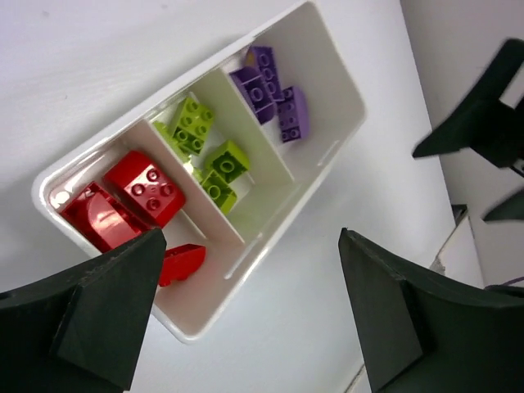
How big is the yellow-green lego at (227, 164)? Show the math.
Actual size ≈ 3.5 cm
Edge pixels: (216, 149), (237, 177)
Size in pixels = √((237 - 216)² + (177 - 149)²) = 35 px
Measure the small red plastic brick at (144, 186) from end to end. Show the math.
Actual size ≈ 5.9 cm
Edge pixels: (119, 162), (174, 215)
Size in pixels = √((174 - 119)² + (215 - 162)²) = 76 px
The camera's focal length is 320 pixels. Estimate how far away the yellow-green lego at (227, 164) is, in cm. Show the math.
Distance = focal length · actual size / size in pixels = 320 · 3.5 / 35 = 32.0 cm
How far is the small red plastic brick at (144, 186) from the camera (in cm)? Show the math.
Distance = focal length · actual size / size in pixels = 320 · 5.9 / 76 = 24.8 cm
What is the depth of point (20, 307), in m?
0.06
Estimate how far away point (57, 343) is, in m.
0.07
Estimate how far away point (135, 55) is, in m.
0.29
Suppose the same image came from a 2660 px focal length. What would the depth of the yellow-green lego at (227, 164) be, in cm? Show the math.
Distance = focal length · actual size / size in pixels = 2660 · 3.5 / 35 = 266.0 cm
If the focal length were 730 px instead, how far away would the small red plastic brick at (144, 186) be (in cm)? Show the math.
Distance = focal length · actual size / size in pixels = 730 · 5.9 / 76 = 56.7 cm
